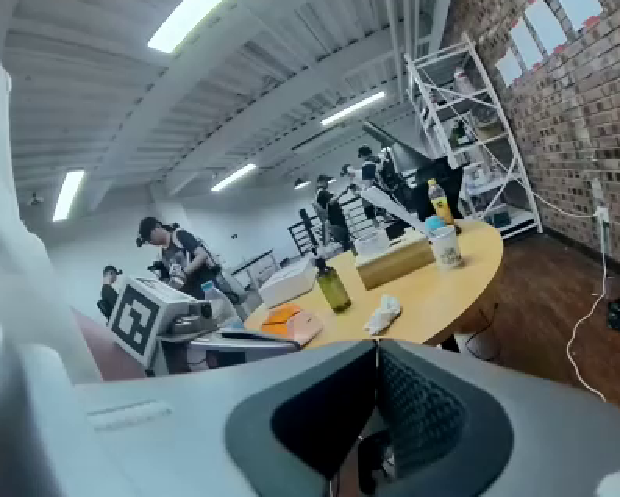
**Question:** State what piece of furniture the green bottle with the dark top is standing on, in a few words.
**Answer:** The round wooden table

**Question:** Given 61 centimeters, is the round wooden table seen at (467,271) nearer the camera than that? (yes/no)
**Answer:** yes

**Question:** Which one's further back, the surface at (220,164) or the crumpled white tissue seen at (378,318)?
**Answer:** surface at (220,164)

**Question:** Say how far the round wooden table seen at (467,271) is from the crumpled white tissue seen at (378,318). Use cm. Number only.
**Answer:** 24

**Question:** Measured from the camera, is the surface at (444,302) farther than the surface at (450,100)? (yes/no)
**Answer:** no

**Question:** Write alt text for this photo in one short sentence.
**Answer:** A gripper's view of a cluttered round table in a workshop-like room, with several people in dark clothing and headgear in the background.

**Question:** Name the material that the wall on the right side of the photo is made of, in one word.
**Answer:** Brick

